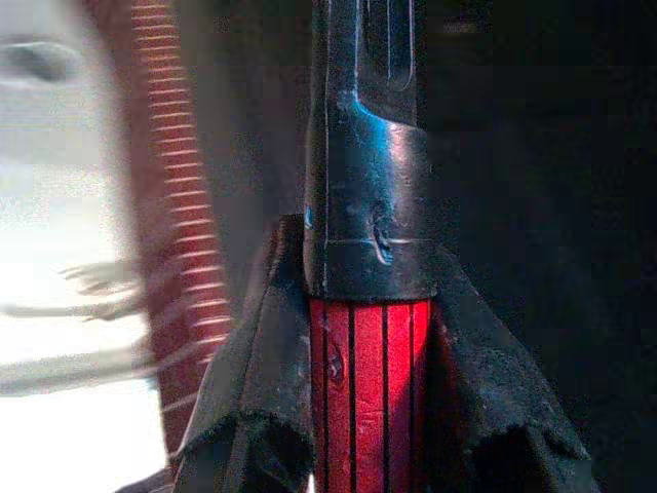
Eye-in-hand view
Checking: how far is the point at 412,200 from my camera right now?
Approx. 0.065 m

Estimate how far from the lens the point at 460,336 is.
Approx. 0.063 m

How far into the scene is the point at 333,299, counting from the camera?
Approx. 0.065 m

Tell me the distance between the camera and the point at 408,228.
Approx. 0.065 m

What's the spatial distance between the point at 460,336 and the point at 304,434?
Approx. 0.027 m

What distance separates the point at 384,58 from the camera?
Approx. 0.065 m

